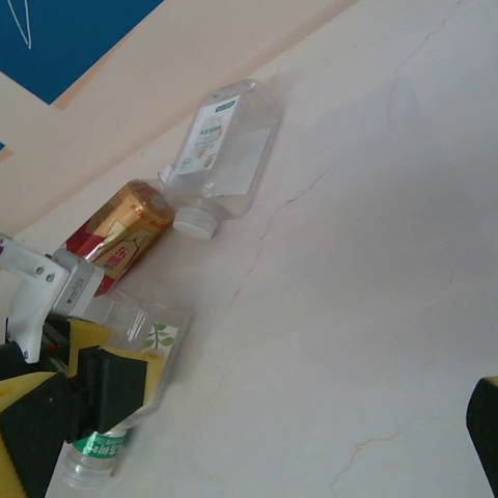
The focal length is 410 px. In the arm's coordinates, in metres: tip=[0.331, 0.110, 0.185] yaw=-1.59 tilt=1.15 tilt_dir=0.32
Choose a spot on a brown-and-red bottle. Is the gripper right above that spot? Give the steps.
Brown-and-red bottle: pixel (126, 234)
Going straight down, the gripper lands at: (461, 458)
Offset right in the image ≈ -0.279 m
Offset up in the image ≈ 0.226 m
Image right, in the arm's axes = (cos(yaw), sin(yaw)) = (cos(-1.59), sin(-1.59)) = (-0.019, -1.000)
Image up, in the arm's axes = (-sin(yaw), cos(yaw)) = (1.000, -0.019)
Move = offset right * image right + offset up * image up = -0.279 * (-0.019, -1.000) + 0.226 * (1.000, -0.019) = (0.231, 0.275) m
Goal = tip + move = (0.331, 0.110) + (0.231, 0.275) = (0.562, 0.385) m
Length of the move = sqrt(0.231^2 + 0.275^2) = 0.359 m
Lined up (within 0.02 m)? 0.359 >= 0.02, so no
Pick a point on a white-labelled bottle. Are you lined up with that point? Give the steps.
White-labelled bottle: pixel (219, 150)
Going straight down, the gripper lands at: (461, 458)
Offset right in the image ≈ -0.141 m
Offset up in the image ≈ 0.262 m
Image right, in the arm's axes = (cos(yaw), sin(yaw)) = (cos(-1.59), sin(-1.59)) = (-0.019, -1.000)
Image up, in the arm's axes = (-sin(yaw), cos(yaw)) = (1.000, -0.019)
Move = offset right * image right + offset up * image up = -0.141 * (-0.019, -1.000) + 0.262 * (1.000, -0.019) = (0.265, 0.136) m
Goal = tip + move = (0.331, 0.110) + (0.265, 0.136) = (0.596, 0.246) m
Length of the move = sqrt(0.265^2 + 0.136^2) = 0.298 m
Lined up (within 0.02 m)? 0.298 >= 0.02, so no
